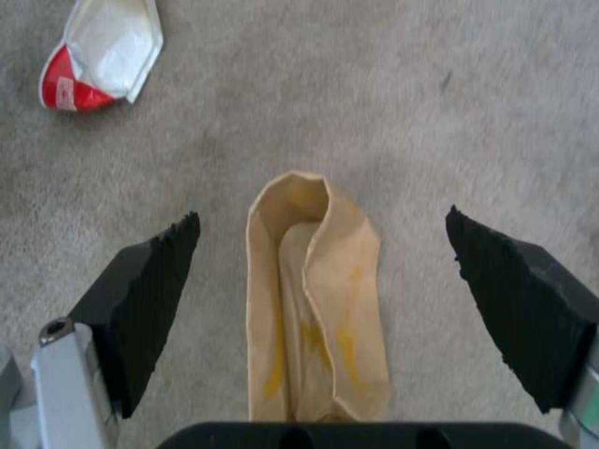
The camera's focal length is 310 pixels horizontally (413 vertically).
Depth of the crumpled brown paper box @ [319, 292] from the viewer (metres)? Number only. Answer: 0.249
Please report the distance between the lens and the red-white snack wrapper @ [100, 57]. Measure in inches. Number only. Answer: 12.3
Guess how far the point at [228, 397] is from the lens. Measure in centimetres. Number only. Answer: 28.0
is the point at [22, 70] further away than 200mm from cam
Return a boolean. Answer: True
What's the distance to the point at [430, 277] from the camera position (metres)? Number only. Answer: 0.281
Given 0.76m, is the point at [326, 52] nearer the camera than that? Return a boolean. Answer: True
